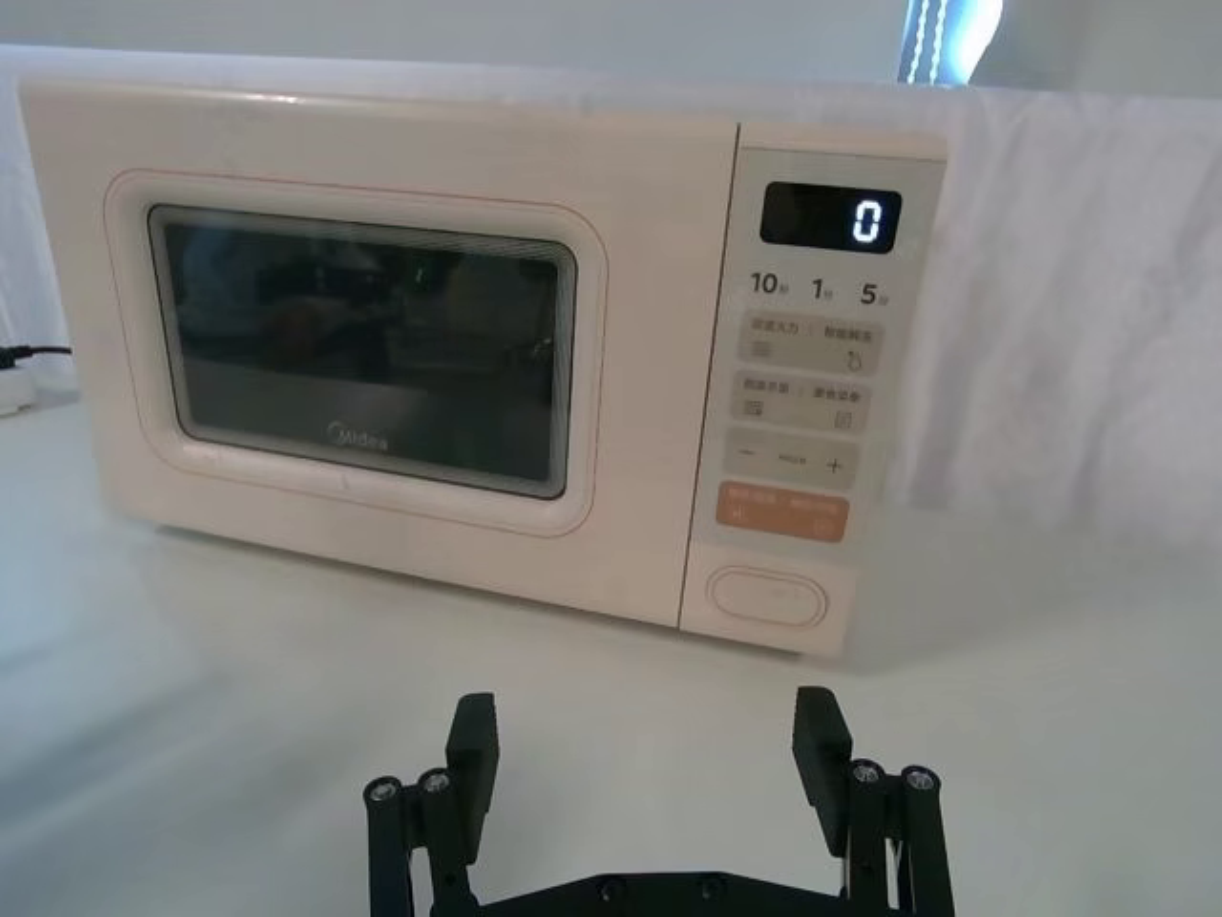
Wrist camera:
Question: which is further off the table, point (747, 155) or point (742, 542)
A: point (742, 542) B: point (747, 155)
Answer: B

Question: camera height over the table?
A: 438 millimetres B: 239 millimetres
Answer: B

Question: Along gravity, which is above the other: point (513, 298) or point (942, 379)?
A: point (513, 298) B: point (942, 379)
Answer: A

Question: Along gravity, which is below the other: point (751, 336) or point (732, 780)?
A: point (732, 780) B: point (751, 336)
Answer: A

